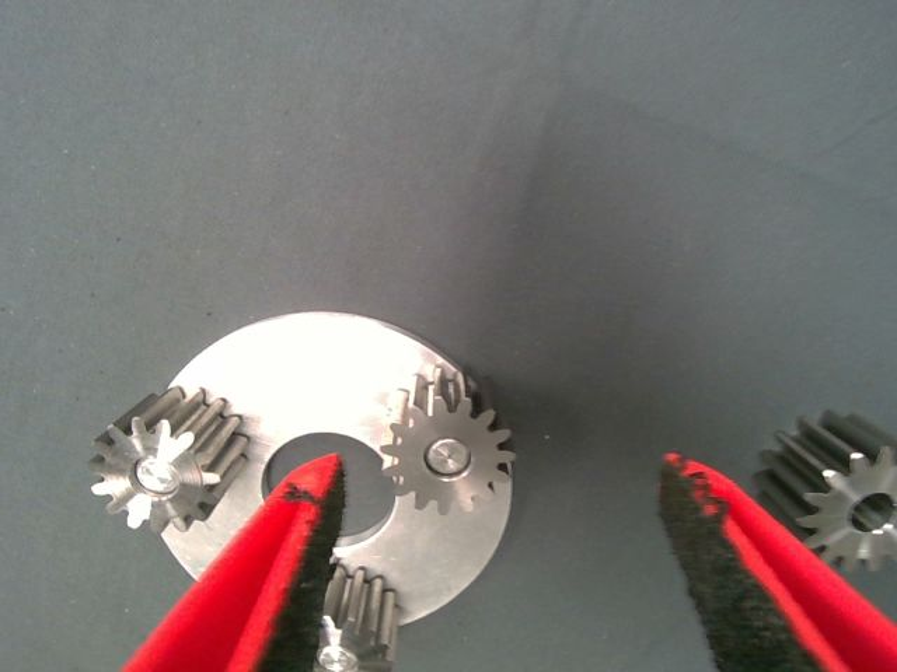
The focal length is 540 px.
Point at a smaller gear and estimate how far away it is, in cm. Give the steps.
Pixel: (447, 454)
Edge pixels: (404, 406), (484, 498)
Span in the image = sqrt((484 - 404)^2 + (498 - 406)^2) = 122 px
Physical span ≈ 4.0 cm
Depth = focal length * physical span / span in the image = 540 * 4.0 / 122 = 17.7 cm
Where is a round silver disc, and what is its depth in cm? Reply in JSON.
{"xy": [337, 350], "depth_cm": 19.4}
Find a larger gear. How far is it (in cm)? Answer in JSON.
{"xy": [841, 492], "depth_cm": 17.6}
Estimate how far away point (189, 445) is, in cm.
17.2
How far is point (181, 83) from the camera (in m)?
0.18
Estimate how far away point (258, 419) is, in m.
0.20
